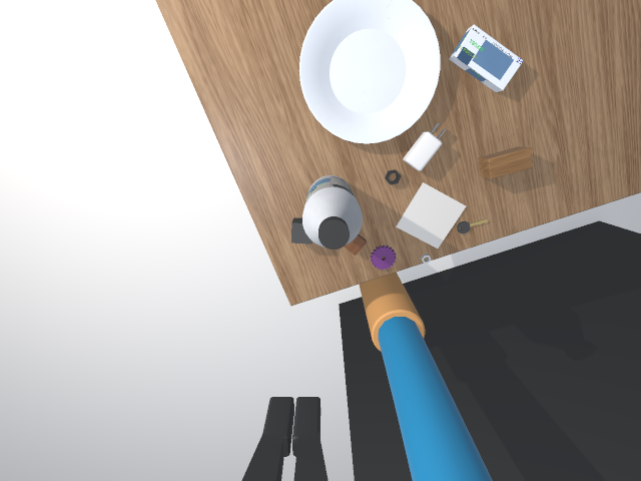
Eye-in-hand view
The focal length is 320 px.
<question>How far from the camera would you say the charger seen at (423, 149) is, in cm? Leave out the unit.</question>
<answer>44.3</answer>
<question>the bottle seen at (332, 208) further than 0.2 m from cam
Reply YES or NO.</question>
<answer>YES</answer>
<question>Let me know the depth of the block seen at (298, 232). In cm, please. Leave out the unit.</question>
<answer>47.5</answer>
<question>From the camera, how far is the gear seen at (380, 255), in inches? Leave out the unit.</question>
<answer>20.1</answer>
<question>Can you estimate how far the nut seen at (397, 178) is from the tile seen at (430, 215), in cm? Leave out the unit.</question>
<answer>8.0</answer>
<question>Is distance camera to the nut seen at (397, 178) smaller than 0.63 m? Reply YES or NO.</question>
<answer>YES</answer>
